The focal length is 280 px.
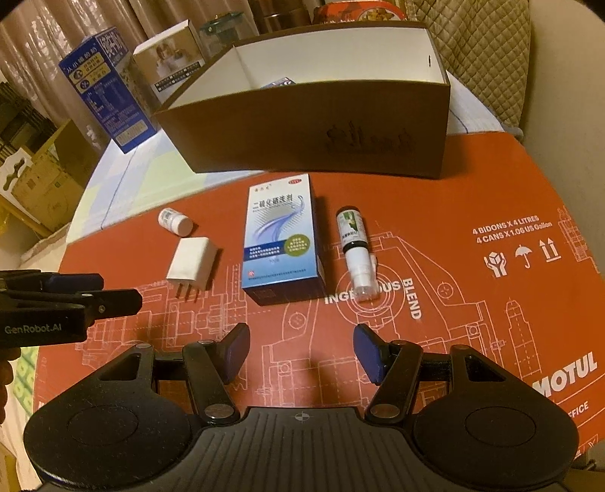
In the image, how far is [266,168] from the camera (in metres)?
0.348

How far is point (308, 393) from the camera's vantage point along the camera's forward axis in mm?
212

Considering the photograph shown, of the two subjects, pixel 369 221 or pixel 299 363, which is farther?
pixel 369 221

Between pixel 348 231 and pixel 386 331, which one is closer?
pixel 386 331

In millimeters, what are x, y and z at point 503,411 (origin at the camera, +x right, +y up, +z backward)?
(48, -36, -48)

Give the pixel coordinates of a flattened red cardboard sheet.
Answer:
(473, 181)

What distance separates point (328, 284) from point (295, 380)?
0.299ft

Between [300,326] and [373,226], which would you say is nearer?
[300,326]

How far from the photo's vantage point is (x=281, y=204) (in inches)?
10.42

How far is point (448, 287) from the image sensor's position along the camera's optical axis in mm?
224

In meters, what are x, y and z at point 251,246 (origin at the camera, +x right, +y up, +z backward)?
(-0.045, 0.014, -0.249)

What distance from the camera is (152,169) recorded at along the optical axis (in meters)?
0.440

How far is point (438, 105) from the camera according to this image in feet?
0.660

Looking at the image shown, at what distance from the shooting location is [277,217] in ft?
0.845

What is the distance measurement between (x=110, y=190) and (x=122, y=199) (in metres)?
0.074

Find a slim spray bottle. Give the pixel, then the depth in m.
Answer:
[355, 246], 0.243 m

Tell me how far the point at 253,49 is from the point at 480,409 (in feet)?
1.848

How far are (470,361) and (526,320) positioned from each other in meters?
0.184

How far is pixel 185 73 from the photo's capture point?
1.564ft
